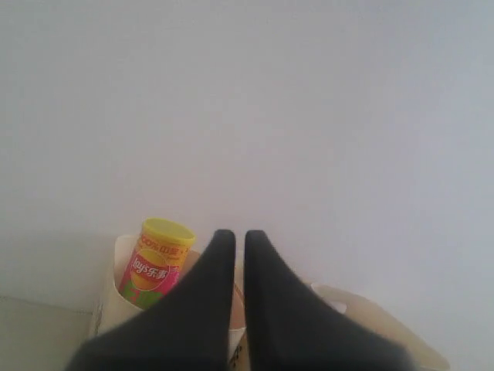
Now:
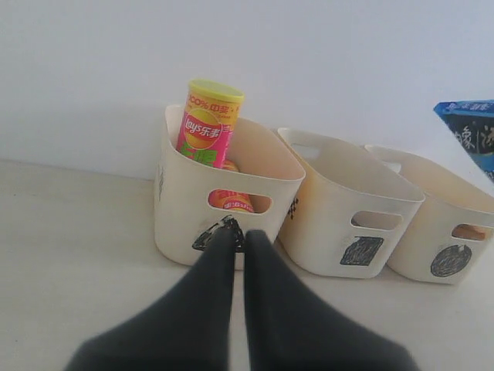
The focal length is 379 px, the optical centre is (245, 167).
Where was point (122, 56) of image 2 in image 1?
[81, 187]
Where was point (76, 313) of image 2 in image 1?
out of view
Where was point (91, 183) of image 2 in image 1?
[22, 314]
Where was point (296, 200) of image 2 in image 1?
[240, 348]
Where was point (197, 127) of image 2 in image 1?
[145, 267]
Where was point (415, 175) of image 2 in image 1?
[360, 317]
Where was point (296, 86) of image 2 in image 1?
[248, 223]
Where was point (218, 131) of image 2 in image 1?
[166, 272]
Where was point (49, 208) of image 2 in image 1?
out of view
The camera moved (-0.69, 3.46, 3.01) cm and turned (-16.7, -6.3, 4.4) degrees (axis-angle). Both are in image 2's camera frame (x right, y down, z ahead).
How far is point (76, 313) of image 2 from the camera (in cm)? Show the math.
Same point in image 1: out of view, so can't triangulate
Depth ≈ 34.1 cm
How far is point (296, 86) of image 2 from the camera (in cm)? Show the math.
Same point in image 1: (248, 223)
Lens distortion: small
Corrected for the turn = (248, 223) rotated by (16.7, 6.3, -4.4) degrees = (290, 110)
Parallax in y = 110 - 86 = 24 px
Pixels from centre = 110 - 167 = -57 px
Depth = (focal length · move down - pixels from centre · move ahead) / parallax = (379 · 3.46 - (-57) · 3.01) / 24 = (1311.34 - (-171.57)) / 24 = 1482.91 / 24 = 61.8 cm
